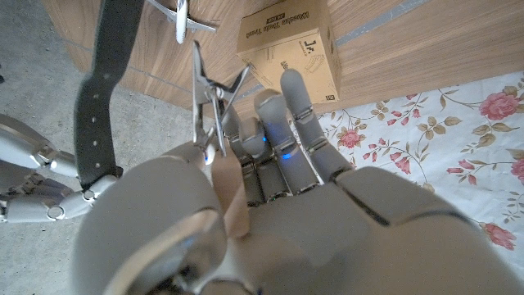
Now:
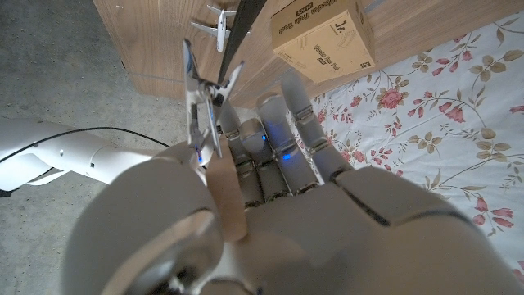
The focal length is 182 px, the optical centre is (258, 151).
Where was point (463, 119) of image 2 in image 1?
[409, 170]
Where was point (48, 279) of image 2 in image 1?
out of view
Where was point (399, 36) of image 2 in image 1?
[363, 79]
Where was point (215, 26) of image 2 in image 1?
[174, 9]
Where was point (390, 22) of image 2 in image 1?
[357, 63]
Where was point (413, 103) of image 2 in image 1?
[369, 147]
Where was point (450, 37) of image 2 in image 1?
[404, 93]
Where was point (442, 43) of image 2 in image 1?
[397, 97]
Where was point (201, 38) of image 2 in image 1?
[159, 21]
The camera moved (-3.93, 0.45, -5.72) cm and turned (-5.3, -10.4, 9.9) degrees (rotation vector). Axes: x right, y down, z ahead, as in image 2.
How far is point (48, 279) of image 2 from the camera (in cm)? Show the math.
Match in image 1: out of view, so can't triangulate
Depth by eye ≈ 67.0 cm
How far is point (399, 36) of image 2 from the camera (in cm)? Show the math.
Match in image 1: (363, 79)
Lens distortion: small, but non-square pixels can throw off triangulation
Depth by eye ≈ 42.9 cm
